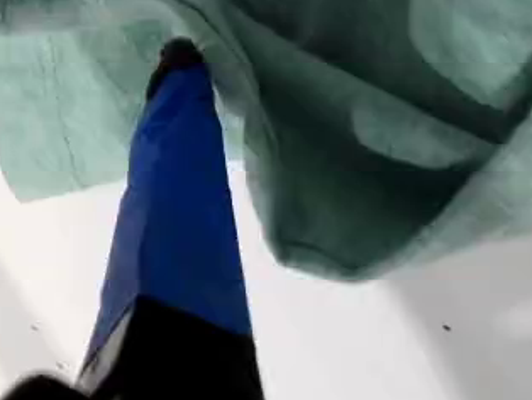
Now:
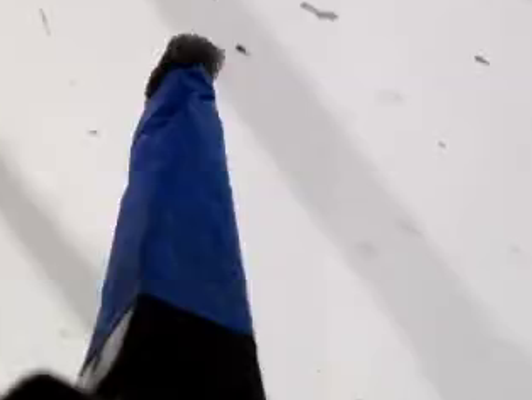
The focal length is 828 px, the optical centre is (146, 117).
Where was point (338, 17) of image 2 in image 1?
out of view
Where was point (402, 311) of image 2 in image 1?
out of view
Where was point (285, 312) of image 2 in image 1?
out of view
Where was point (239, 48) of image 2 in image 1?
out of view
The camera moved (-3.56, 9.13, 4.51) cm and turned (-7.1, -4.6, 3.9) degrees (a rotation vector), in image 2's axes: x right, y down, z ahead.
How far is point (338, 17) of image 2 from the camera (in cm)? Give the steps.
Same point in image 1: out of view, so can't triangulate
Depth by eye ~ 23.1 cm
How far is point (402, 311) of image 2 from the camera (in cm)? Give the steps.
Same point in image 1: out of view, so can't triangulate
Depth by eye ~ 28.0 cm
